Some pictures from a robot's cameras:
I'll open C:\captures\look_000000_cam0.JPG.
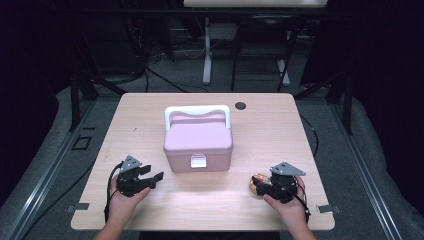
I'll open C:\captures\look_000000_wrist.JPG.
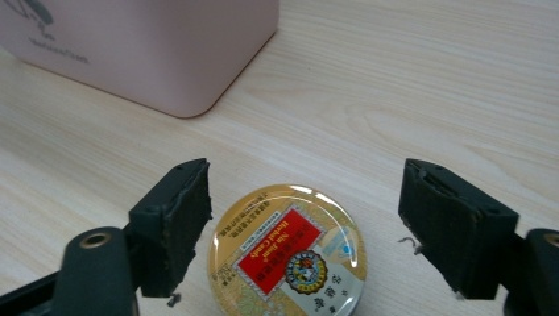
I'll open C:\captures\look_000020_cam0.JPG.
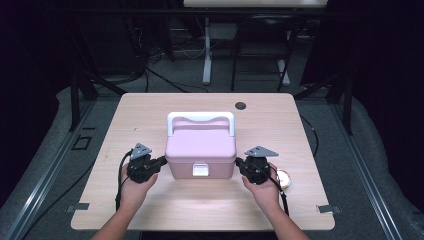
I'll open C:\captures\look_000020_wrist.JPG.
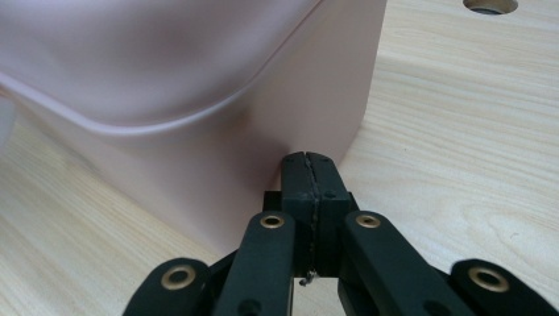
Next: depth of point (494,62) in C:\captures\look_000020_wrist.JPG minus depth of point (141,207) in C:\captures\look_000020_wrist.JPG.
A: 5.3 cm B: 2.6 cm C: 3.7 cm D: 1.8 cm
A: 5.3 cm
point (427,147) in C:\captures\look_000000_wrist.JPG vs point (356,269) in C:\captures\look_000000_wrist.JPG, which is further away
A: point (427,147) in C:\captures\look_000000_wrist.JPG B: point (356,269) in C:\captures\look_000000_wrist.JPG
A: point (427,147) in C:\captures\look_000000_wrist.JPG
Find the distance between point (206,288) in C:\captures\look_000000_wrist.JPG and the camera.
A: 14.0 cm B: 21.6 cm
A: 14.0 cm
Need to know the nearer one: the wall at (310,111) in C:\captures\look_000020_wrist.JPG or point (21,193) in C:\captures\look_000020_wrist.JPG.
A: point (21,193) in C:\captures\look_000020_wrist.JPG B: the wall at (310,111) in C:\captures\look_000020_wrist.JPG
B: the wall at (310,111) in C:\captures\look_000020_wrist.JPG
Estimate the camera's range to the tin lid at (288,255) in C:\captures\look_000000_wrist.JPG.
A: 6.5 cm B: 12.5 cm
B: 12.5 cm
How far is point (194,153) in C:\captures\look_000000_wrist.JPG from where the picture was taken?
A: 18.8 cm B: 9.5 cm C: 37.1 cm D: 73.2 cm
A: 18.8 cm
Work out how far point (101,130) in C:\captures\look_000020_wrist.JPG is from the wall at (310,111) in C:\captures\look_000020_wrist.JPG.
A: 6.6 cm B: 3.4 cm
A: 6.6 cm
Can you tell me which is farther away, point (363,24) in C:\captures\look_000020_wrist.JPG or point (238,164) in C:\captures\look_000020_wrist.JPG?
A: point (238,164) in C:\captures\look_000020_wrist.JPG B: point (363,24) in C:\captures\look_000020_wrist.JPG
B: point (363,24) in C:\captures\look_000020_wrist.JPG
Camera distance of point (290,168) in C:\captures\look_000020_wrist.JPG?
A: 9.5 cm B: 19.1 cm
A: 9.5 cm
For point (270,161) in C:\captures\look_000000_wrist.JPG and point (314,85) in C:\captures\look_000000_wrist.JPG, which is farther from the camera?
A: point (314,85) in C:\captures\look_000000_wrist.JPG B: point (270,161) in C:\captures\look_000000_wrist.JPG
A: point (314,85) in C:\captures\look_000000_wrist.JPG
